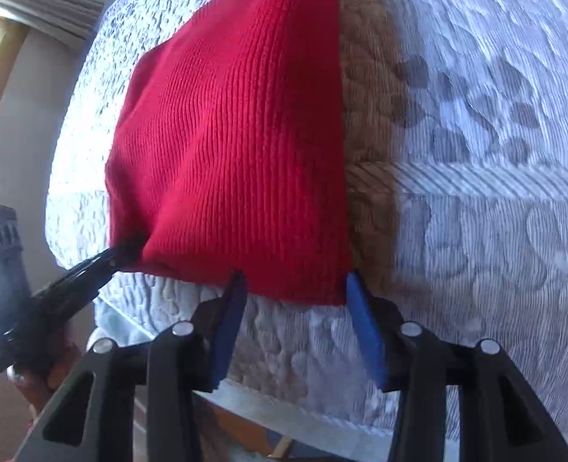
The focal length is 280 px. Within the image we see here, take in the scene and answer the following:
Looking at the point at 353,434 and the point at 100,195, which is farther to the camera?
the point at 100,195

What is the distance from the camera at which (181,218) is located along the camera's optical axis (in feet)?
0.491

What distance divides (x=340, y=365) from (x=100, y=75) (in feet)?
2.172

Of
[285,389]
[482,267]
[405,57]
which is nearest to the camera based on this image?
[482,267]

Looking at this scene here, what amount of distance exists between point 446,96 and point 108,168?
270 millimetres

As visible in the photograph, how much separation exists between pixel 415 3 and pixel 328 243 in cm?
17.0

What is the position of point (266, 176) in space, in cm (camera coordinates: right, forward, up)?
(-0.8, 12.5, 2.5)

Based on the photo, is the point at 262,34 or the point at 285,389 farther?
the point at 285,389

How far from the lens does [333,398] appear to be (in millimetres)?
146

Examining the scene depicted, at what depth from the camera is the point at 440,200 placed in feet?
0.394

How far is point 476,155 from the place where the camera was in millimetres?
110

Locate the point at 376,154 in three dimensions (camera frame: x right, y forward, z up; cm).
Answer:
(5.0, 14.0, 4.1)

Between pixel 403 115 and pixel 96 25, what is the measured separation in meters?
1.420

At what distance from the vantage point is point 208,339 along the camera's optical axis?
0.079 meters

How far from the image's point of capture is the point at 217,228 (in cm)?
13.8

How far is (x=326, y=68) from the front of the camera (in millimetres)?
129

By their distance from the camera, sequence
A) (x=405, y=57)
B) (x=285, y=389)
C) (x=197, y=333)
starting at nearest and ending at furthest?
(x=197, y=333), (x=405, y=57), (x=285, y=389)

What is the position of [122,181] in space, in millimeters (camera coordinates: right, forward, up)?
(-141, 209, 40)

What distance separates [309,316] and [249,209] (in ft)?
0.239

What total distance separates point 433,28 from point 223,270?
0.194 metres

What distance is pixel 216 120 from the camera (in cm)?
13.5

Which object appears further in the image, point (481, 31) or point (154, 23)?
point (154, 23)

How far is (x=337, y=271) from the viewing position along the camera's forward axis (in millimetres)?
129
